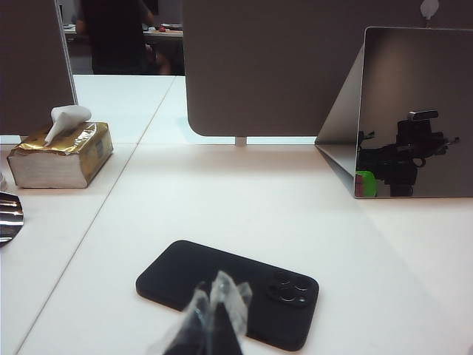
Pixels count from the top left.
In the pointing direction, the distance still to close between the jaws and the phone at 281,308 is 13 centimetres.
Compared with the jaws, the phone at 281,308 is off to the right.
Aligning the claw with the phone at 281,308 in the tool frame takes 4 centimetres to the right and 16 centimetres down.
